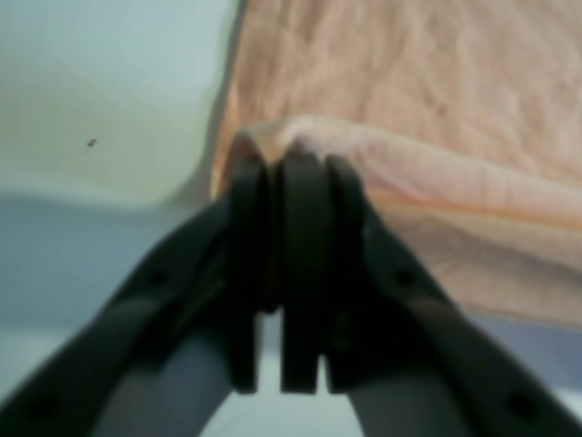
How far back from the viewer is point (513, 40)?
255 mm

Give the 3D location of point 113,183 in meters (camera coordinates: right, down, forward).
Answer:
(-0.061, -0.012, 0.190)

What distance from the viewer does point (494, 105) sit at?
0.796ft

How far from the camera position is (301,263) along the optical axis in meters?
0.093

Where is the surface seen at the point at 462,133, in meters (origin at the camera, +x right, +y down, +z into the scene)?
(0.072, -0.036, 0.233)

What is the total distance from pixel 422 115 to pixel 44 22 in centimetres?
14.9

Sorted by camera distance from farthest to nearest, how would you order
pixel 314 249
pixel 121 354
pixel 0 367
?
pixel 0 367 → pixel 314 249 → pixel 121 354

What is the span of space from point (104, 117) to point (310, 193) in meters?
0.122

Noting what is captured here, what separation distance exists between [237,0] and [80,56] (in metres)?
0.065

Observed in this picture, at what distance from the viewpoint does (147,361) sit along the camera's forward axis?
7.2 cm

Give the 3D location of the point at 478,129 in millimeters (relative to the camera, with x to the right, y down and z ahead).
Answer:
(80, -38, 236)

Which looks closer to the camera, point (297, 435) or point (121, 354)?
point (121, 354)

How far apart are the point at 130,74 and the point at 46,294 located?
0.083 m

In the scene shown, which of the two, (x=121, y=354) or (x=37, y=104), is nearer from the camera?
(x=121, y=354)

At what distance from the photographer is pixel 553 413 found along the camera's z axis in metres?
0.061

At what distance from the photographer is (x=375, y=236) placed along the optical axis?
0.095 meters

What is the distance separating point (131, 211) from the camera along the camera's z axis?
190 mm

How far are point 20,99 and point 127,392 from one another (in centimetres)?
15.6

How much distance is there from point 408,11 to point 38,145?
0.533 feet

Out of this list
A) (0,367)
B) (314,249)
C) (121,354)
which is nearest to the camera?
(121,354)

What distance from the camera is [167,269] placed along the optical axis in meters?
0.087

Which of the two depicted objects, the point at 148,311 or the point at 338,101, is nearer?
the point at 148,311

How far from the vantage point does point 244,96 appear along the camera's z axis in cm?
21.0
